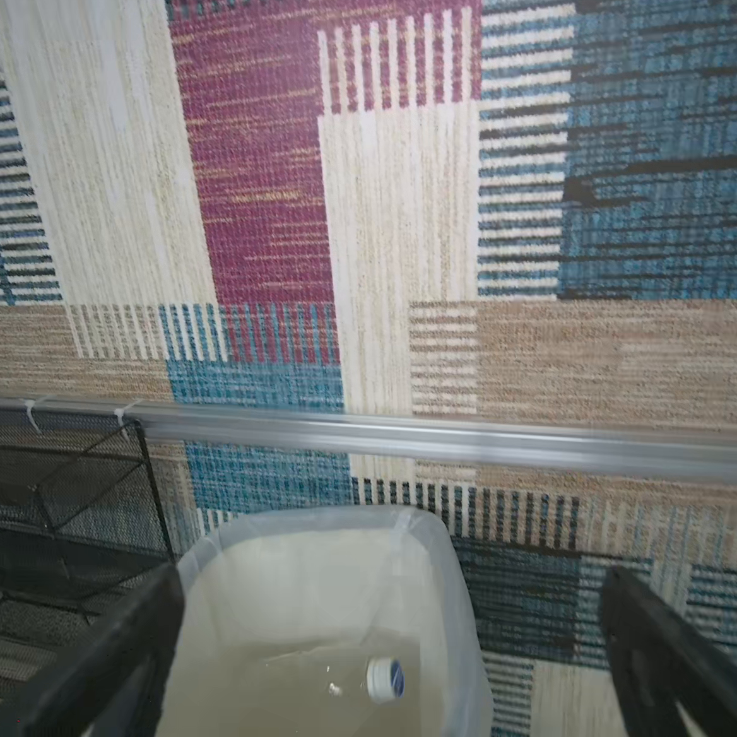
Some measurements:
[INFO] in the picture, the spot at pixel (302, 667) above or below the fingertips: below
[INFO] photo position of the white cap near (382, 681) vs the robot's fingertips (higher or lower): lower
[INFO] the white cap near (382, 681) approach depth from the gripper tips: 0.164 metres
